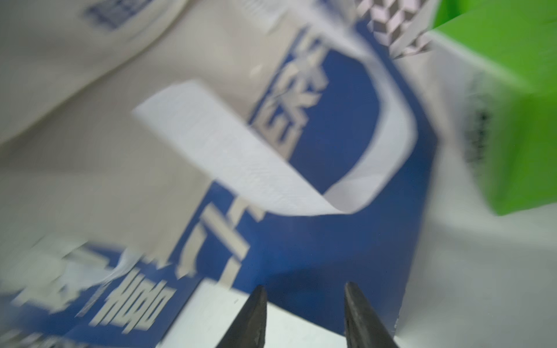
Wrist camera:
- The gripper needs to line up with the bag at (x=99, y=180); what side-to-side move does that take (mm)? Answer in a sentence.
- Lining my fingers up with the bag at (x=99, y=180) takes a sideways move of 77 mm to the left.
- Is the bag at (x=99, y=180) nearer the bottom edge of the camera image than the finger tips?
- No.
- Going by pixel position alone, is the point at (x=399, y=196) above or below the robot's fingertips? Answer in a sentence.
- The point at (x=399, y=196) appears above the robot's fingertips in the image.
